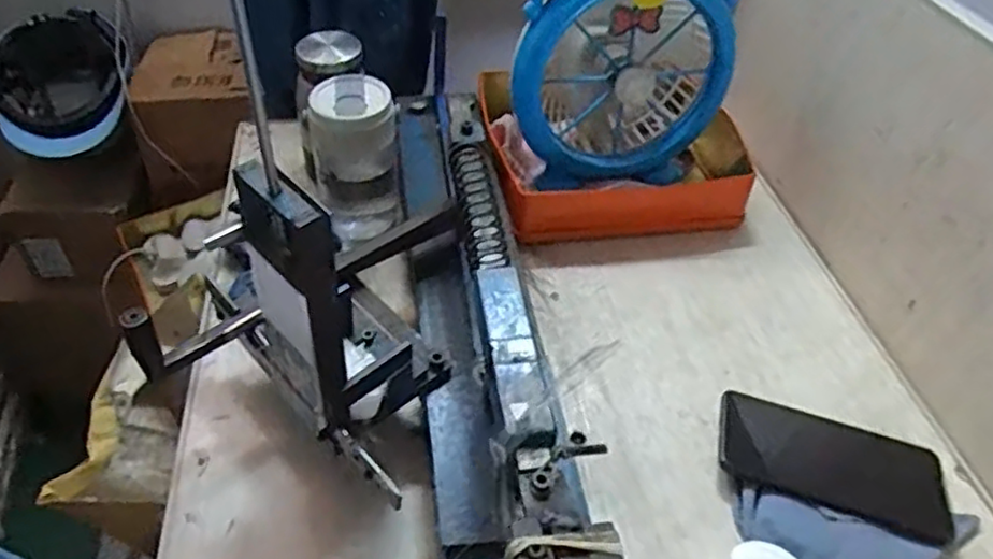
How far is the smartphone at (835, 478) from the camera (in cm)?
53.8
